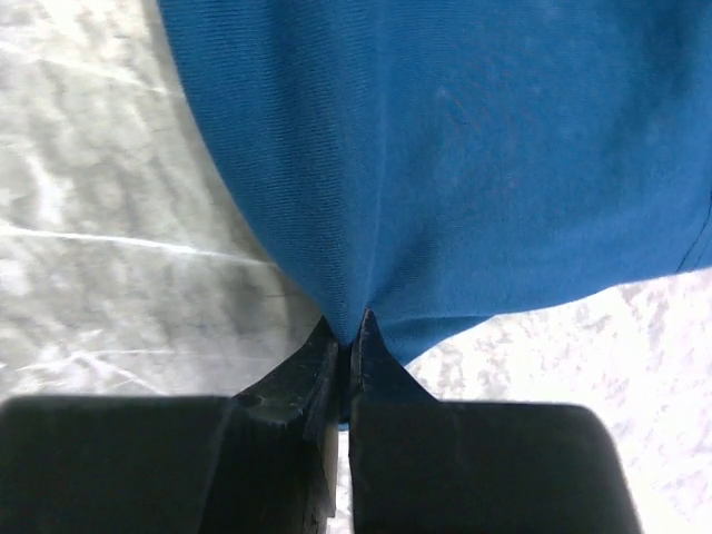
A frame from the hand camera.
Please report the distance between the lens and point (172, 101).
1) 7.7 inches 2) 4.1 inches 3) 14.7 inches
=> 2
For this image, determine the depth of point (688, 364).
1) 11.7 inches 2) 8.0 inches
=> 1
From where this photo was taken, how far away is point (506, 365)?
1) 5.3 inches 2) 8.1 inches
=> 2
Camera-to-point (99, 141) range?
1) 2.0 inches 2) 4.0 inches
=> 2
